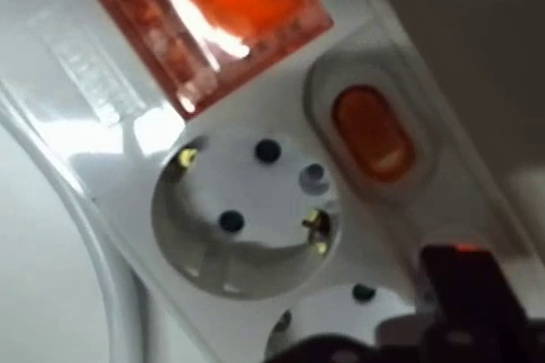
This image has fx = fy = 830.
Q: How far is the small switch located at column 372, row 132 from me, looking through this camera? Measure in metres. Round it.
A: About 0.17 metres from the camera.
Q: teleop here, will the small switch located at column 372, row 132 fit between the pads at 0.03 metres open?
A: Yes.
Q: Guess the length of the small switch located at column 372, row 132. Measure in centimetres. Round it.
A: That's around 2 centimetres.
